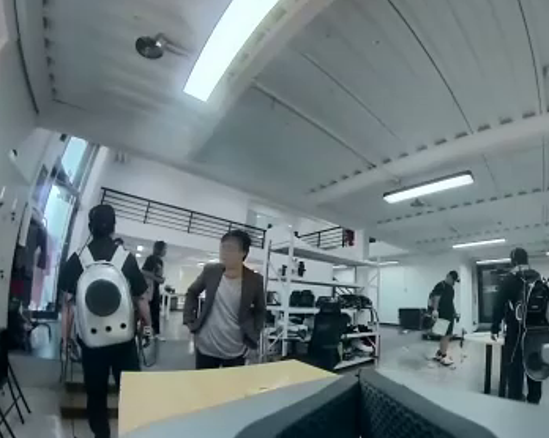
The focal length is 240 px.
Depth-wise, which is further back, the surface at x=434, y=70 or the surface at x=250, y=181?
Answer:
the surface at x=250, y=181
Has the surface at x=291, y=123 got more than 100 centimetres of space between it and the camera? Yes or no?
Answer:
yes
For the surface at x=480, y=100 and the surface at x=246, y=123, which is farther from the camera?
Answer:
the surface at x=246, y=123
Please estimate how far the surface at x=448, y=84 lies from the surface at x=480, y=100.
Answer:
~35 centimetres
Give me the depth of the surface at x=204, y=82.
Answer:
~165 centimetres
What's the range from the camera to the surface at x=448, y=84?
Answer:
~147 centimetres
